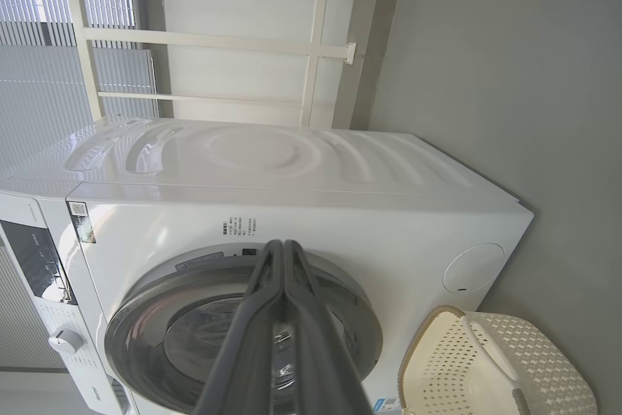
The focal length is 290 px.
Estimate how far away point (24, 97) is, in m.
1.063
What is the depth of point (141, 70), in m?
1.047
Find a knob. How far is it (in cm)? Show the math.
Location: (66, 340)
Endpoints: (55, 331), (76, 352)
Size in the image = √((76 - 55)² + (352 - 331)²) = 30 px
True size ≈ 4.8 cm
Depth = focal length × true size / size in the image = 290 × 4.8 / 30 = 46.4 cm
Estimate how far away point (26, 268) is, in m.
0.399
